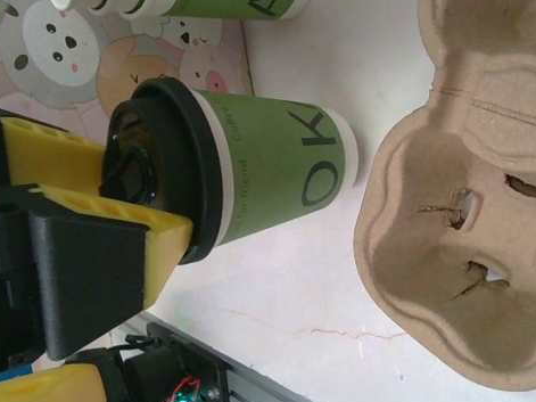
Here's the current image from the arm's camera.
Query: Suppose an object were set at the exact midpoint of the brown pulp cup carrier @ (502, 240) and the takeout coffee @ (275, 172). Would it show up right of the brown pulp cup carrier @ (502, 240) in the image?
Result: No
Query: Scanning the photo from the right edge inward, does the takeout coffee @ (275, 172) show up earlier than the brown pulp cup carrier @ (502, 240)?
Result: No
